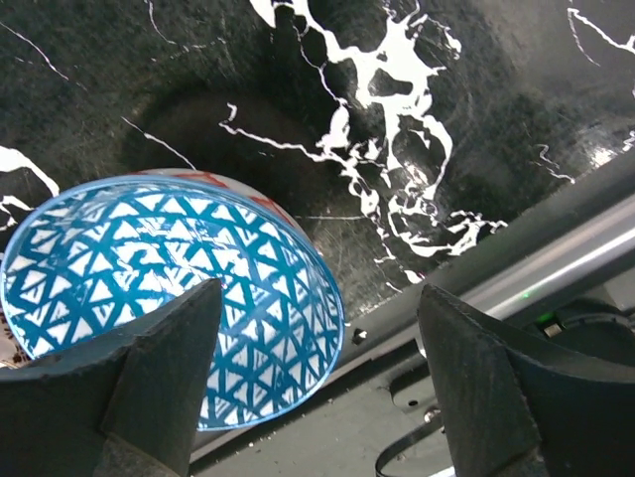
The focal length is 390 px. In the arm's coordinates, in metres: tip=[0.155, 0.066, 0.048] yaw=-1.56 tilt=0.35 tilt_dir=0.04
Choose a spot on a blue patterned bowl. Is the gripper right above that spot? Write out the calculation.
Blue patterned bowl: at (117, 245)
Where the gripper would land: (316, 290)
Gap right in the image ≈ -0.085 m
Gap up in the image ≈ 0.010 m
Image right, in the arm's axes = (cos(yaw), sin(yaw)) = (cos(-1.56), sin(-1.56)) = (0.011, -1.000)
Image up, in the arm's axes = (-sin(yaw), cos(yaw)) = (1.000, 0.011)
Move = gap right × image right + gap up × image up = -0.085 × (0.011, -1.000) + 0.010 × (1.000, 0.011) = (0.009, 0.085) m
Target = tip + move = (0.155, 0.066) + (0.009, 0.085) = (0.164, 0.151) m
Length of the move = √(0.009² + 0.085²) = 0.085 m
Lined up (within 0.02 m)? 0.085 ≥ 0.02, so no
